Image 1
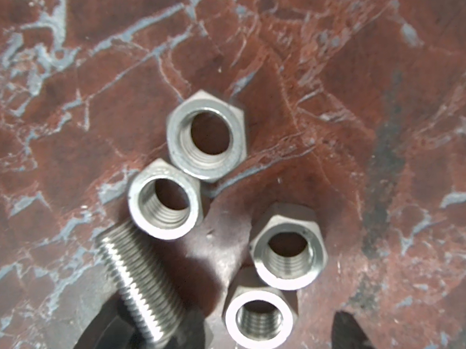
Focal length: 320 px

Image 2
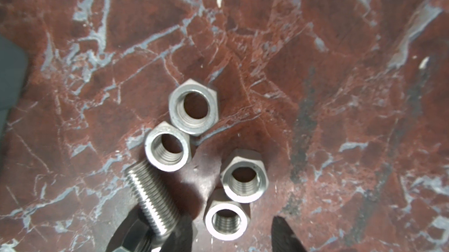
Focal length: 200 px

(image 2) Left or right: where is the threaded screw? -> left
